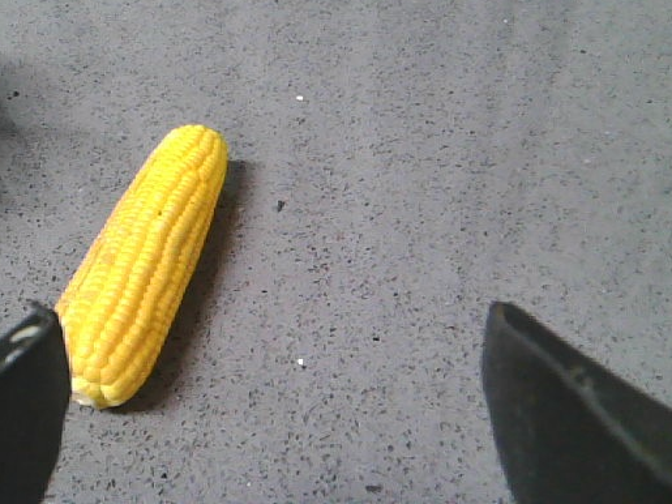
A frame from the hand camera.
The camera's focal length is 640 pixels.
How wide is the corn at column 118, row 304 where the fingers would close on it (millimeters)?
47mm
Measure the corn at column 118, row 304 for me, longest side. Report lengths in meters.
0.152m
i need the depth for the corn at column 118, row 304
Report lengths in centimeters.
27.1cm
